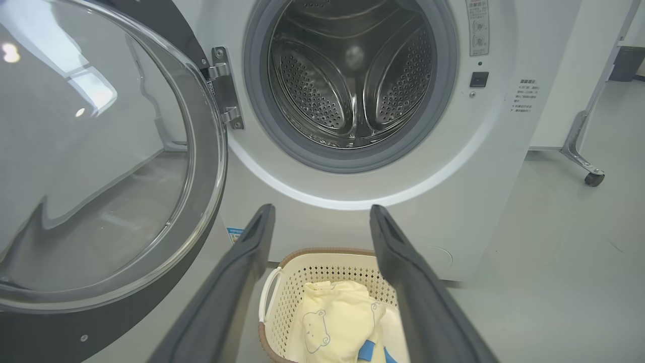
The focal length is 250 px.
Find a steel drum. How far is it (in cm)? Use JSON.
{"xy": [352, 85], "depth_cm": 42.3}
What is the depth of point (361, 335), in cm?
41.2
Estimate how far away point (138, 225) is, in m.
0.306
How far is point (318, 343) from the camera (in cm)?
41.6
